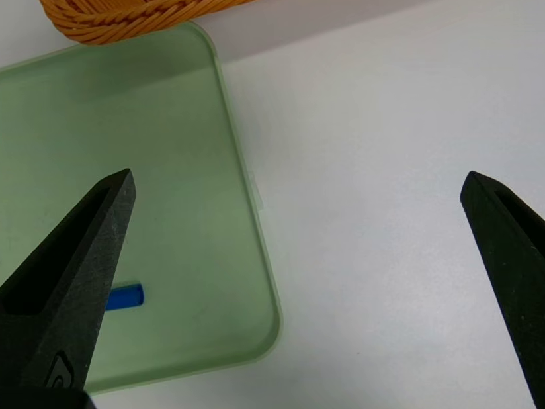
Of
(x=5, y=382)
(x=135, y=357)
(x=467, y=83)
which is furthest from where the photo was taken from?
(x=135, y=357)

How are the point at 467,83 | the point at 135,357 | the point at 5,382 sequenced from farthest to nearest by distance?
the point at 135,357 → the point at 467,83 → the point at 5,382

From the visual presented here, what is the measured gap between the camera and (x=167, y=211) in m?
0.339

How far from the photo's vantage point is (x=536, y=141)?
1.050ft

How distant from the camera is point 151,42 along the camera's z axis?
330 mm

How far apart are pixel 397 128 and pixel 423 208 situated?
64 mm

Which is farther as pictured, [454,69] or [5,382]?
[454,69]

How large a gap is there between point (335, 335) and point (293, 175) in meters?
0.129

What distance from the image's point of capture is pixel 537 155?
320 mm

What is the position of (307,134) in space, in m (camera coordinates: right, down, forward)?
(0.027, -0.054, 0.330)

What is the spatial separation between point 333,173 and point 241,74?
0.340 feet

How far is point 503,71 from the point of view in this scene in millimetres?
318

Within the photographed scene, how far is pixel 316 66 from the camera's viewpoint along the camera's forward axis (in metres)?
0.326

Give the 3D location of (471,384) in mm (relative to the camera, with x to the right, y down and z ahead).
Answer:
(153, 139, 333)

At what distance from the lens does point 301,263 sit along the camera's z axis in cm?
33.6

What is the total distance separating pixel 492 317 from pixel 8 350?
0.342m

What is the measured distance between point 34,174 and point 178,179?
12.1cm

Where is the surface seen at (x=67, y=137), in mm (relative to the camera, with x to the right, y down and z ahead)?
(-165, -54, 339)

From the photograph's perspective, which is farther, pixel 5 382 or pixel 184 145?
pixel 184 145

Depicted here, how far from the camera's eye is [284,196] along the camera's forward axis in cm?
33.3

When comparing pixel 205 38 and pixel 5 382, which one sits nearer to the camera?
pixel 5 382

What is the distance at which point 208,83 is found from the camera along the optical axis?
0.330 metres

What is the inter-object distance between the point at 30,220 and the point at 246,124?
0.639 feet
